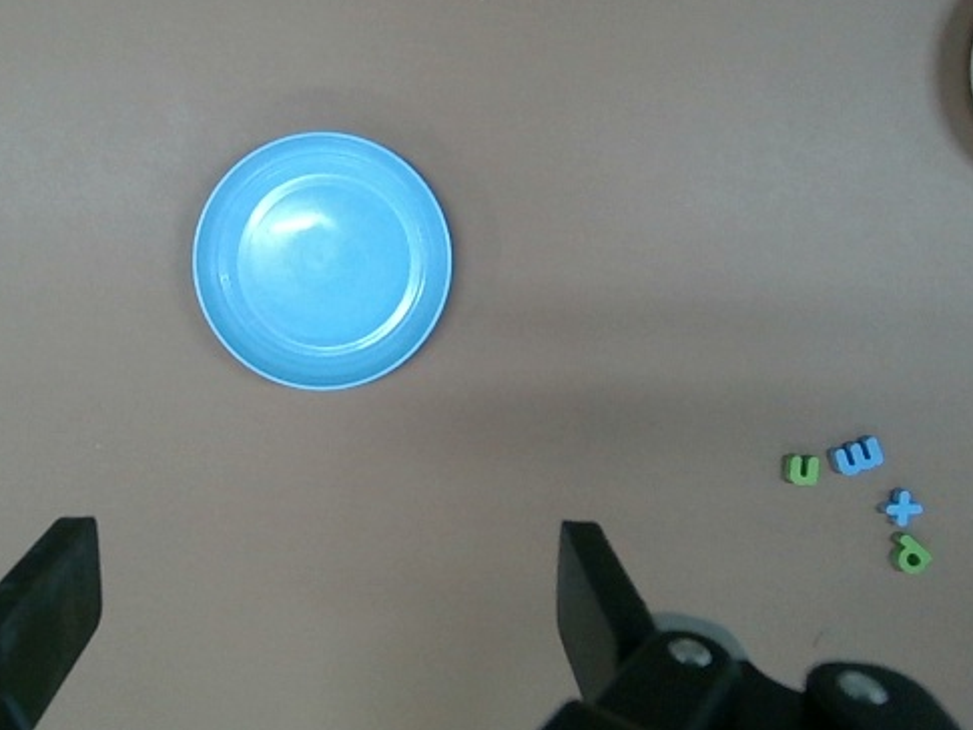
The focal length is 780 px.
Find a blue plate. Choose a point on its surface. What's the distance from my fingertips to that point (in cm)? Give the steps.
Where the fingertips would meet: pixel (328, 565), depth ≈ 16.4 cm
Blue plate: pixel (323, 243), depth ≈ 62.1 cm
Forward = object depth - fingertip depth = 62.1 - 16.4 = 45.7 cm
Right of the fingertips ≈ -3.2 cm
Down from the fingertips ≈ -8.4 cm
Straight-line distance = √(forward² + right² + down²) = √(45.7² + (-3.2)² + (-8.4)²) = 46.6 cm
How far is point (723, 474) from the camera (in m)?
0.642
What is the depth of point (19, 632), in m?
0.118
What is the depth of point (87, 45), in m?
0.616
